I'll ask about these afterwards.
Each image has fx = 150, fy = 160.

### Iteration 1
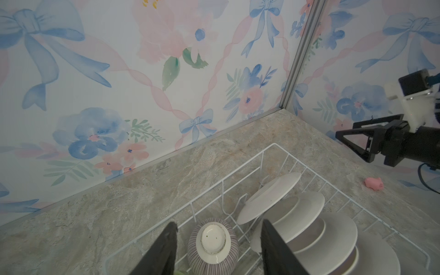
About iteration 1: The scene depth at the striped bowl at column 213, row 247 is 28.9 cm.

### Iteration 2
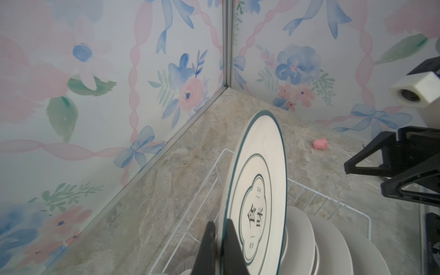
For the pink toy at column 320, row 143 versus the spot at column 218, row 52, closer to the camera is the pink toy at column 320, row 143.
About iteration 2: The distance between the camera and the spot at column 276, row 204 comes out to 21.3 cm.
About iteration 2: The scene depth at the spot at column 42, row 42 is 24.8 cm.

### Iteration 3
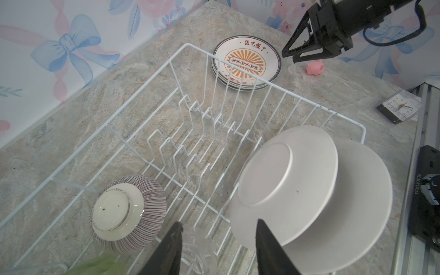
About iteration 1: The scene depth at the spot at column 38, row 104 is 31.1 cm.
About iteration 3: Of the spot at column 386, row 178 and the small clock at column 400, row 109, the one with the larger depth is the small clock at column 400, row 109.
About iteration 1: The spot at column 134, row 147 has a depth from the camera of 48.5 cm.
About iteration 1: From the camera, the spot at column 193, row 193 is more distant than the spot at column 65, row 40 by 16.6 cm.
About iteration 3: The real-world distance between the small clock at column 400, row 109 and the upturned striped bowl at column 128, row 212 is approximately 59.4 cm.
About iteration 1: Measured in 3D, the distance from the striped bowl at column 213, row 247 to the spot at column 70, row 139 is 40.8 cm.
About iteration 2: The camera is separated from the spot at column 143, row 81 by 41.8 cm.
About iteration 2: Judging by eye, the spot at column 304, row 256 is 23.9 cm from the camera.
